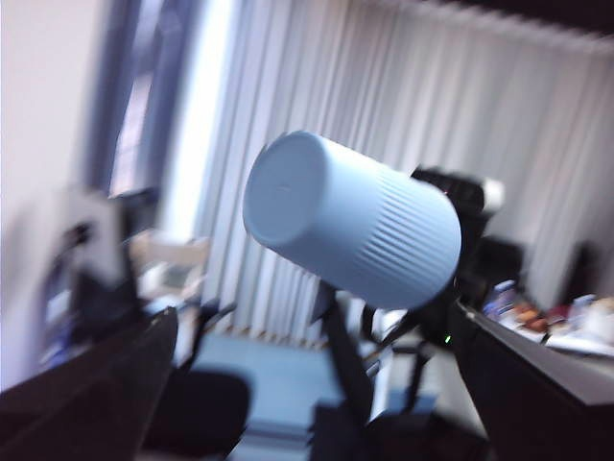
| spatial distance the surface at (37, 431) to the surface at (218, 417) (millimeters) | 1992 |
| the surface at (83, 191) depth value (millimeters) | 1321 |
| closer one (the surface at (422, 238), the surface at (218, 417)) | surface at (422, 238) |
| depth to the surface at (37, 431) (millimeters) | 74 |
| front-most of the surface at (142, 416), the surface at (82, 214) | surface at (142, 416) |
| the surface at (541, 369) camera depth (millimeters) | 90 |
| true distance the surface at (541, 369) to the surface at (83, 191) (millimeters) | 1444 |
